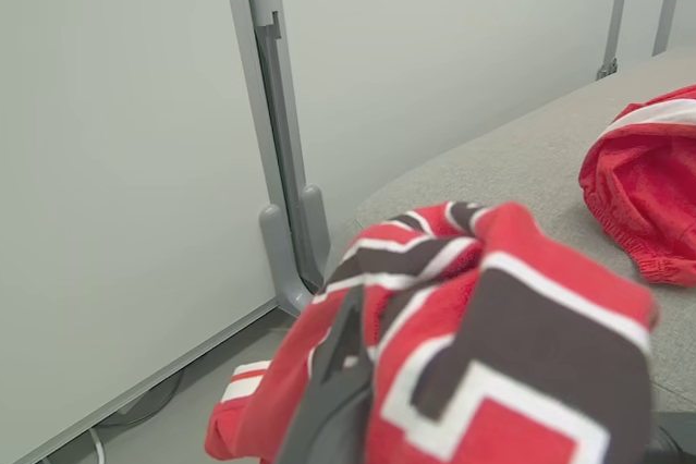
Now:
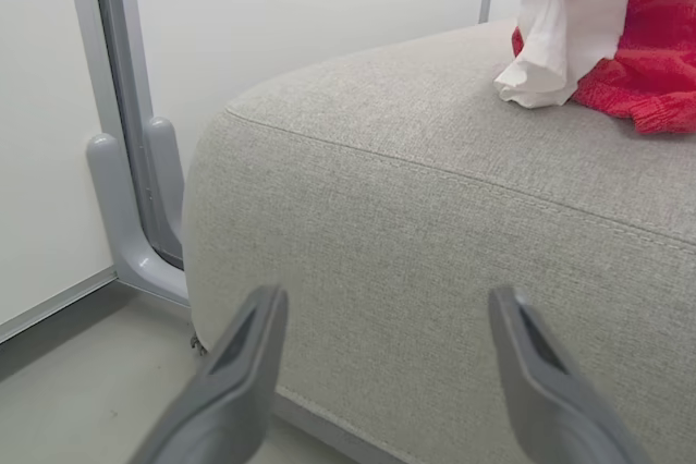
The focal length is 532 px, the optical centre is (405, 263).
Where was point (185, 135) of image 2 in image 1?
[331, 202]
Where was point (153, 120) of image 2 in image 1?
[306, 188]
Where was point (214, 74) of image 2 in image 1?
[353, 145]
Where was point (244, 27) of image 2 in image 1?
[378, 104]
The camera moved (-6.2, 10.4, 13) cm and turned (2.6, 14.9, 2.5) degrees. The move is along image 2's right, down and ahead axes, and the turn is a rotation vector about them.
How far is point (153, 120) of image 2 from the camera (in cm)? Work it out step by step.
Same point in image 1: (306, 188)
Lens distortion: small
Without the rotation = (306, 188) rotated by (-2.6, -14.9, -2.5) degrees = (150, 215)
Shift in y = 215 − 120 = 95 px
Pixels from centre = 215 − 263 = -48 px
Depth = (focal length × move down − pixels from centre × move ahead) ÷ shift = (532 × 10.4 − (-48) × 13) ÷ 95 = (5532.8 − (-624)) ÷ 95 = 6156.8 ÷ 95 = 64.8 cm
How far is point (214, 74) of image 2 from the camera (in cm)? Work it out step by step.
Same point in image 1: (353, 145)
Lens distortion: small
Without the rotation = (353, 145) rotated by (-2.6, -14.9, -2.5) degrees = (202, 169)
Shift in y = 169 − 74 = 95 px
Pixels from centre = 169 − 263 = -94 px
Depth = (focal length × move down − pixels from centre × move ahead) ÷ shift = (532 × 10.4 − (-94) × 13) ÷ 95 = (5532.8 − (-1222)) ÷ 95 = 6754.8 ÷ 95 = 71.1 cm
